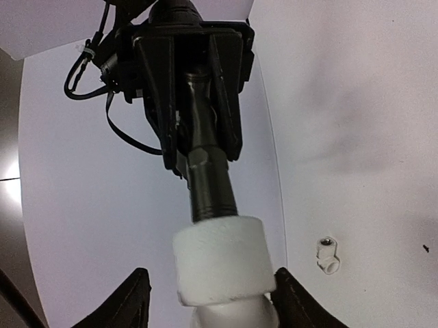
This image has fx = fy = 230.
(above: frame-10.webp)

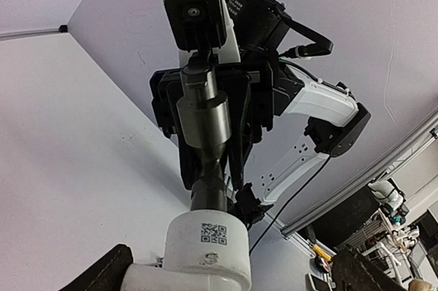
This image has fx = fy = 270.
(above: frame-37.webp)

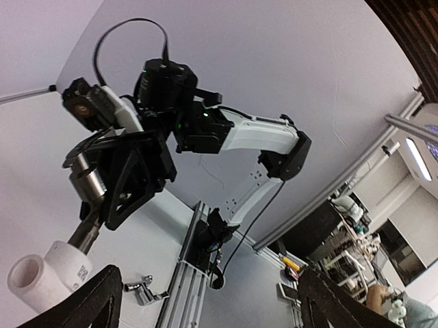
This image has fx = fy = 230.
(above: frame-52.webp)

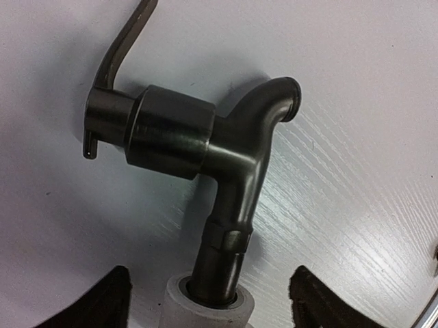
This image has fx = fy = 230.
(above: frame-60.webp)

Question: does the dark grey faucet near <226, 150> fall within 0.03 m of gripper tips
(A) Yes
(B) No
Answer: B

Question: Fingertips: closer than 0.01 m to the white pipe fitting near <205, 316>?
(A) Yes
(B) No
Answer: B

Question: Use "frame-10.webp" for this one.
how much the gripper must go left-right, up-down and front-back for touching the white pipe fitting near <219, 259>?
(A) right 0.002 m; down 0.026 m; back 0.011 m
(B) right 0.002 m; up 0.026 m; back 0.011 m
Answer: B

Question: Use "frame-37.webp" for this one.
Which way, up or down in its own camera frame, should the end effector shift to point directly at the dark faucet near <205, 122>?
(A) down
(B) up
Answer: B

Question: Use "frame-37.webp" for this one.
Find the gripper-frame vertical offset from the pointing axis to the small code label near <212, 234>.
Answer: Up 0.004 m

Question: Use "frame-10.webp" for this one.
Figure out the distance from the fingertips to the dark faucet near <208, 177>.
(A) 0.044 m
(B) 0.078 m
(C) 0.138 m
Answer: A

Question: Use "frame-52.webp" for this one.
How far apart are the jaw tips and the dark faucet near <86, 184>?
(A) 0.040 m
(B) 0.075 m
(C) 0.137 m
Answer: C

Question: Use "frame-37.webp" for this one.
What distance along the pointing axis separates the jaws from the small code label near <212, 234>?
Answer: 0.009 m

